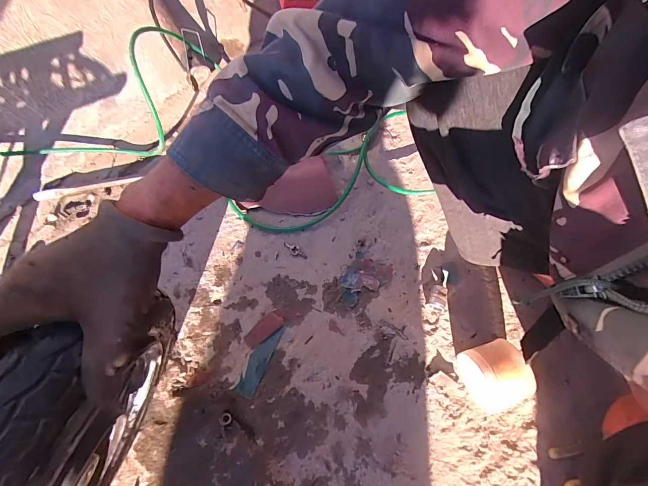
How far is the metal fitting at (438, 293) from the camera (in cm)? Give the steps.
Edges: (448, 270), (433, 313)
Physical size ≈ 7.7 cm
Size in pixels = √((448 − 433)² + (313 − 270)²) = 46 px
Focal length ≈ 340 px
Distance from the camera = focal length × physical size ÷ size in pixels = 340 × 7.7 ÷ 46 = 56.9 cm
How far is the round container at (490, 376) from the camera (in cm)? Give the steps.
Edges: (476, 346), (513, 407)
Physical size ≈ 10.4 cm
Size in pixels = √((513 − 476)² + (407 − 346)²) = 71 px
Distance from the camera = focal length × physical size ÷ size in pixels = 340 × 10.4 ÷ 71 = 49.8 cm
